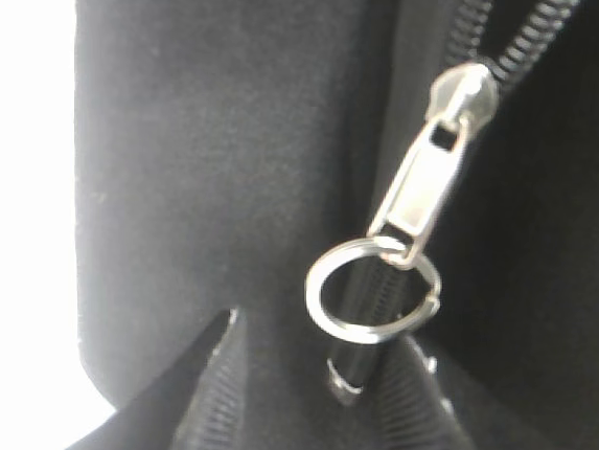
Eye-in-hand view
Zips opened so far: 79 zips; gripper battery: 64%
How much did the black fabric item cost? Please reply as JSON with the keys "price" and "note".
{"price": null, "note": "The price can't be told from the photo."}
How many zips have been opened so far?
79 zips
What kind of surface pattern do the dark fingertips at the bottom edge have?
Parallel ridges
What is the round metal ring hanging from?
The ring is hanging from the pull tab of the zipper.
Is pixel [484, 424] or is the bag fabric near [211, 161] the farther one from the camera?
the bag fabric near [211, 161]
